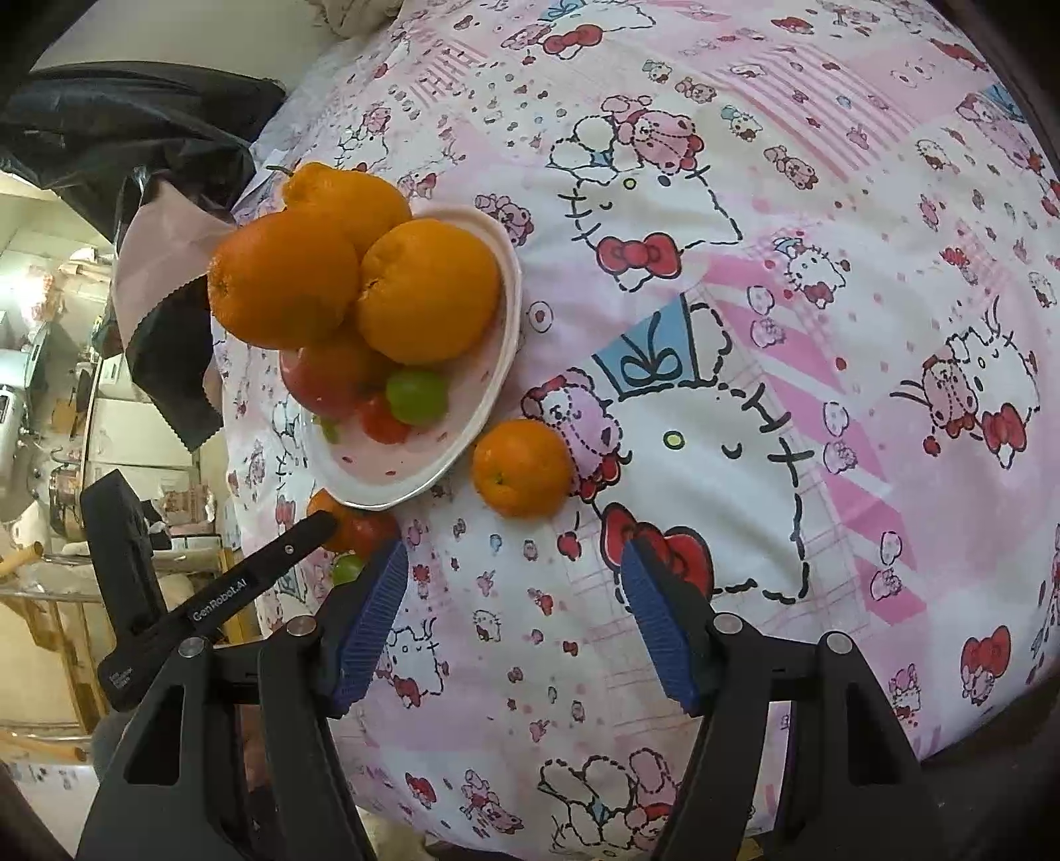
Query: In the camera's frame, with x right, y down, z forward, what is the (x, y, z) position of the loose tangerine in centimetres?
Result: (0.4, 1.1, 16.8)
